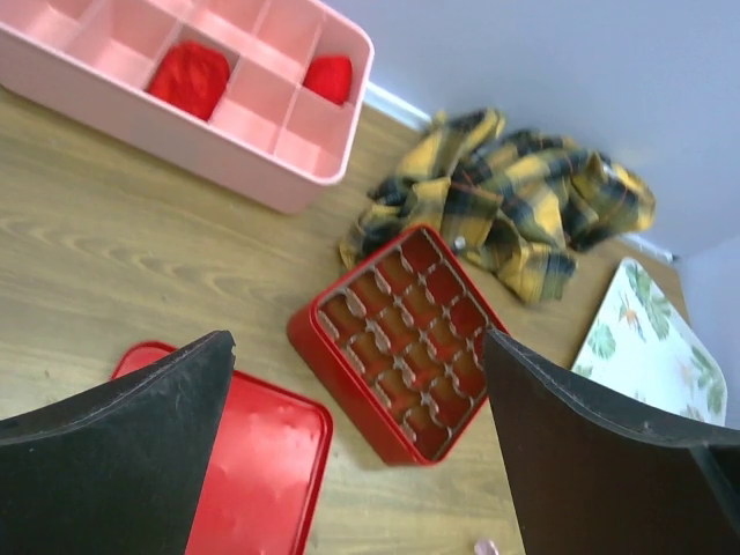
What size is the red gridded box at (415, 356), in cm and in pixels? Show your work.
Physical size ≈ 18.3 cm
Opposite edges: (352, 271), (466, 424)
Size in pixels = √((466 − 352)² + (424 − 271)²) = 191 px
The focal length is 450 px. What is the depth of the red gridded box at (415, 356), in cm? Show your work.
Distance from the camera = focal length × physical size / size in pixels = 450 × 18.3 / 191 = 43.1 cm
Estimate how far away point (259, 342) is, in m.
0.413
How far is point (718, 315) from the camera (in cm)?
85.0
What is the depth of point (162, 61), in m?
0.402
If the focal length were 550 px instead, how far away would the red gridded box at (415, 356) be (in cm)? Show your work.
Distance from the camera = focal length × physical size / size in pixels = 550 × 18.3 / 191 = 52.7 cm
